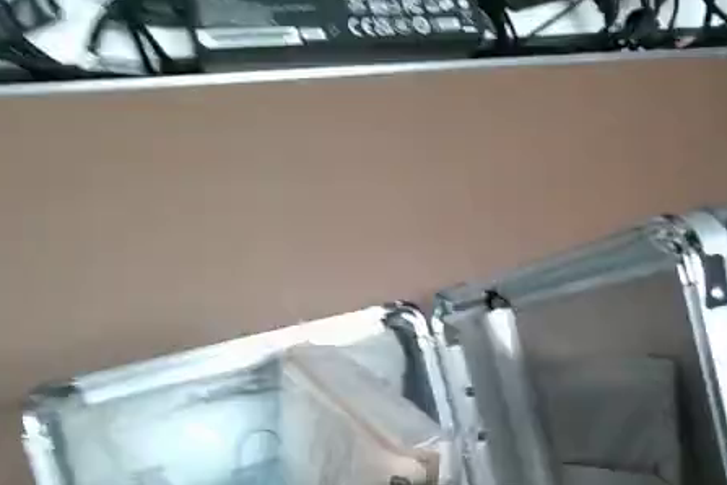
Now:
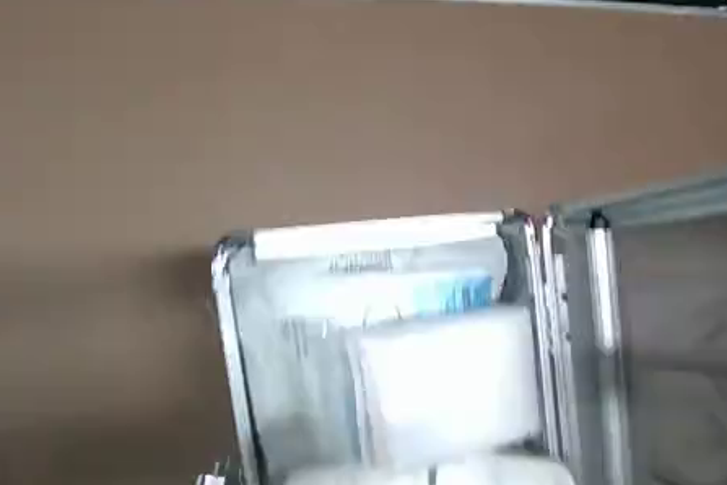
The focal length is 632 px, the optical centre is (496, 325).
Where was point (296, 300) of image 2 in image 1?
[148, 442]
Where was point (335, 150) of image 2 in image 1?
[206, 254]
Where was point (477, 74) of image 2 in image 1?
[358, 150]
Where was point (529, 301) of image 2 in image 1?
[431, 402]
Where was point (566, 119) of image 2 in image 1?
[464, 185]
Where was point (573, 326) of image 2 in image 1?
[485, 422]
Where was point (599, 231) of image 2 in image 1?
[498, 312]
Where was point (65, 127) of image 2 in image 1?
out of view
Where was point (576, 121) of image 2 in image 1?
[475, 185]
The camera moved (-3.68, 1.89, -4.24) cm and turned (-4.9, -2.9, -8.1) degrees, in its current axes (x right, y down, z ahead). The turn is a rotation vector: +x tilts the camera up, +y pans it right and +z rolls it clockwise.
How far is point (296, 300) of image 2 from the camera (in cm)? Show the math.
Match in image 1: (148, 442)
Lens distortion: small
Corrected for the turn = (148, 442) rotated by (4.9, 2.9, 8.1) degrees = (183, 339)
Shift in x = 183 - 296 = -113 px
Pixels from centre = 183 - 496 = -313 px
Depth = (focal length · move right - pixels from centre · move ahead) / shift = (632 · (-3.68) - (-313) · (-4.24)) / (-113) = (-2325.76 - 1327.12) / (-113) = -3652.88 / (-113) = 32.3 cm
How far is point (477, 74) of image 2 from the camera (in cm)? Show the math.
Match in image 1: (358, 150)
Lens distortion: small
Corrected for the turn = (358, 150) rotated by (4.9, 2.9, 8.1) degrees = (418, 76)
Shift in x = 418 - 477 = -59 px
Pixels from centre = 418 - 496 = -78 px
Depth = (focal length · move right - pixels from centre · move ahead) / shift = (632 · (-3.68) - (-78) · (-4.24)) / (-59) = (-2325.76 - 330.72) / (-59) = -2656.48 / (-59) = 45.0 cm
